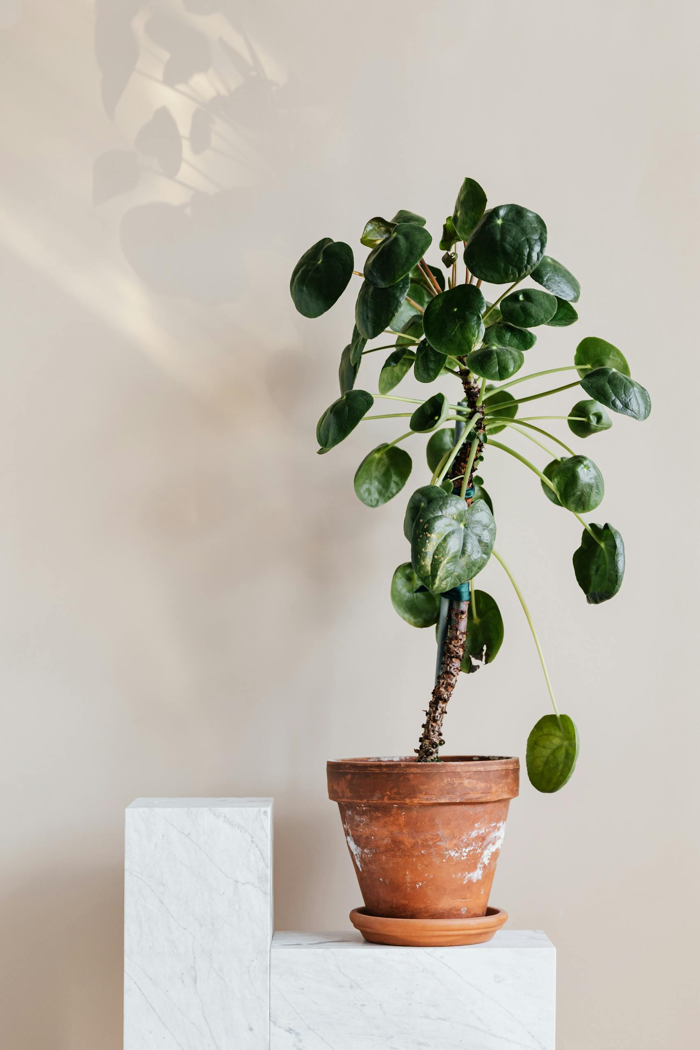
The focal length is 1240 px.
- Work out how long the round green leaf at (599, 563) is. Answer in centimeters. Use a full sentence.
- Measured along its longest side, the round green leaf at (599, 563) is about 7.0 cm.
- Test: the drooping leaf at (451, 542) width greater than 12 cm? Return a boolean.
- false
- Which object is longer along its longest side, the terracotta saucer or the plant stem at (531, 628)? Use a full sentence.
- In reality, between the terracotta saucer and the plant stem at (531, 628), the bigger object is the plant stem.
- Measure longest side of the potted plant at (453, 525). Answer in centimeters. Use a full sentence.
- From one end to the other, the potted plant at (453, 525) is roughly 62.6 cm.
- At what distance from the camera does the drooping leaf at (451, 542) appear? Answer in centimeters. Use a full sentence.
- The drooping leaf at (451, 542) appears at a camera distance of 95.4 cm.
- Quick one: is the terracotta pot under 29 cm wide? Return a boolean.
- true
